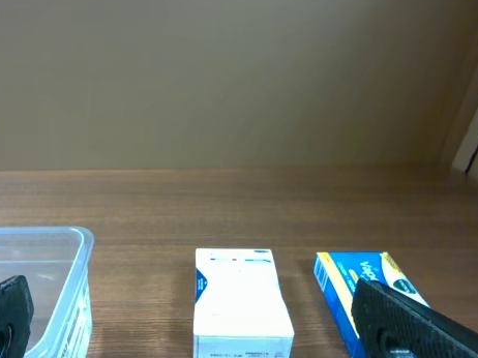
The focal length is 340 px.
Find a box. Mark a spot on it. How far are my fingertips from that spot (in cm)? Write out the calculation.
Where the fingertips would meet: at (200, 293), depth ≈ 9.5 cm
Box: at (241, 328), depth ≈ 26.5 cm
Forward = object depth − fingertip depth = 26.5 − 9.5 = 17.0 cm
Right of the fingertips ≈ 3.2 cm
Down from the fingertips ≈ 9.0 cm
Straight-line distance = √(forward² + right² + down²) = √(17.0² + 3.2² + 9.0²) = 19.5 cm
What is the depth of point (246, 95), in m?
0.592
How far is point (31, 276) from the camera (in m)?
0.298
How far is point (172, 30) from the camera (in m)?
0.539
